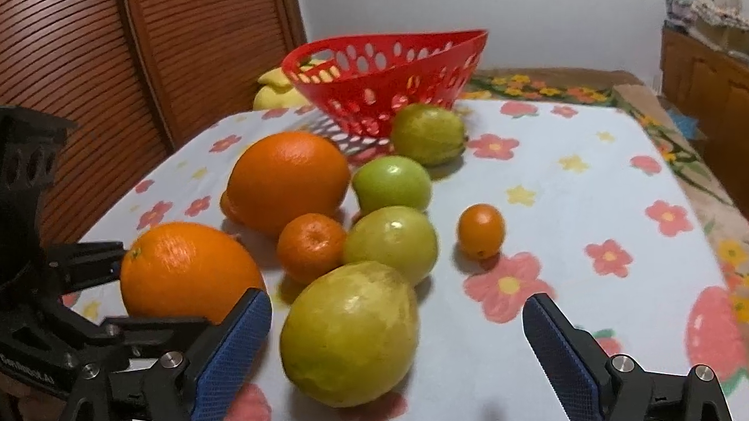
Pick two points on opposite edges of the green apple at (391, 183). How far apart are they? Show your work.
Real span ≈ 5.4 cm
Edge pixels: (352, 186), (430, 182)
Apparent span = √((430 - 352)² + (186 - 182)²) = 78 px
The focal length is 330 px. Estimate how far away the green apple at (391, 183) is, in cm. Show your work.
Distance = focal length × real span / apparent span = 330 × 5.4 / 78 = 22.8 cm
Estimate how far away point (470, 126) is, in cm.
35.9
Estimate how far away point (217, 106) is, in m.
0.942
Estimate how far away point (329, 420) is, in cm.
13.4
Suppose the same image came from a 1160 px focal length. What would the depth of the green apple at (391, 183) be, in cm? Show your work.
Distance = focal length × real span / apparent span = 1160 × 5.4 / 78 = 80.3 cm
